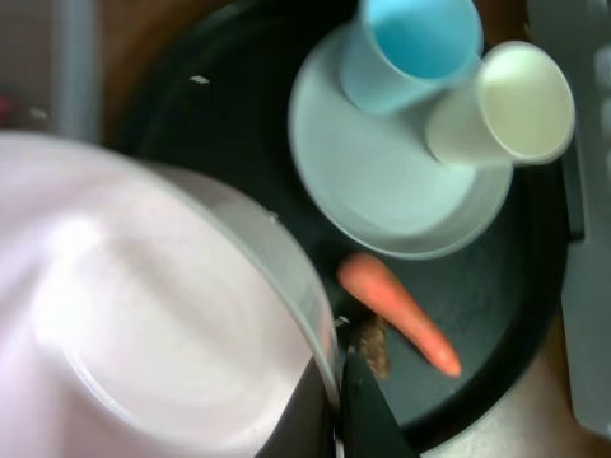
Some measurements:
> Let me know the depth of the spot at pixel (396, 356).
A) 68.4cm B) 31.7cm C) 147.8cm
B
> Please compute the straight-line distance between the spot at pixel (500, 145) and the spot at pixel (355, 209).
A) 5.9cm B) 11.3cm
B
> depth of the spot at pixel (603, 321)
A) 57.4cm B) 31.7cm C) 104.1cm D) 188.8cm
B
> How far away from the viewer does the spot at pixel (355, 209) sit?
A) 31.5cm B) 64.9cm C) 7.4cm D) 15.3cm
A
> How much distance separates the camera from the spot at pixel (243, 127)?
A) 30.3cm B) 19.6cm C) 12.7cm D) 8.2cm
A
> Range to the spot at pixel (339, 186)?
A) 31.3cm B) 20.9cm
A
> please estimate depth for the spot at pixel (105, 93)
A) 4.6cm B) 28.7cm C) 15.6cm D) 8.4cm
B
